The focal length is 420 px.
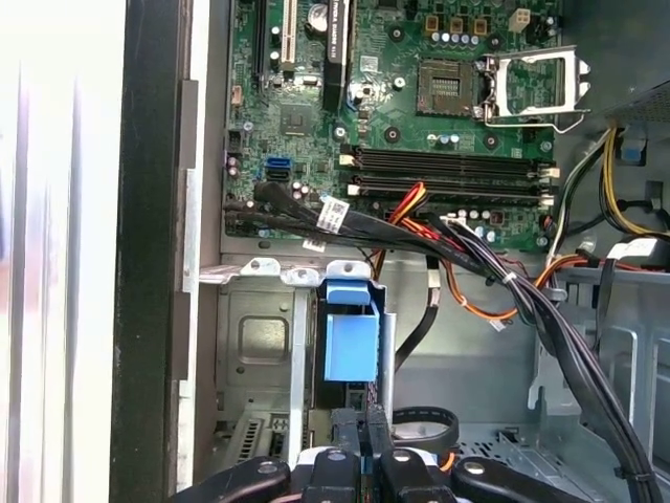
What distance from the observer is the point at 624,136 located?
31.9 cm

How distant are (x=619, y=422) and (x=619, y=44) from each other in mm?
228

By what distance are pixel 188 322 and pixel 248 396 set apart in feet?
0.60

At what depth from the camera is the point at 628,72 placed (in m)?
0.25

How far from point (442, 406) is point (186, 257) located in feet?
0.84

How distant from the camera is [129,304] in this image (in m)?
0.14

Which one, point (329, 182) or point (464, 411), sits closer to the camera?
point (329, 182)

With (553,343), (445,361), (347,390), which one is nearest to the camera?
(347,390)

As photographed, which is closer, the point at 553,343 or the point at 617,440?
the point at 617,440

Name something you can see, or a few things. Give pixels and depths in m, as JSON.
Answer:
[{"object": "disk", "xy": [351, 340], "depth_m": 0.164}]

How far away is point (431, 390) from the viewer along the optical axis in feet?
1.08

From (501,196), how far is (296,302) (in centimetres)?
18.9

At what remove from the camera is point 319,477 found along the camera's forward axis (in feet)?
0.32

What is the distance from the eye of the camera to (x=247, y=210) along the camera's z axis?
26.1 cm

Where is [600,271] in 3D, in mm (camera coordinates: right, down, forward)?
(163, 10, 251)

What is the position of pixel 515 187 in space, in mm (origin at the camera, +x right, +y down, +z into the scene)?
(134, -51, 304)

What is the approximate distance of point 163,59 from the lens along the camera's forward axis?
0.463ft

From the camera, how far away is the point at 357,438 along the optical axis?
0.13 metres
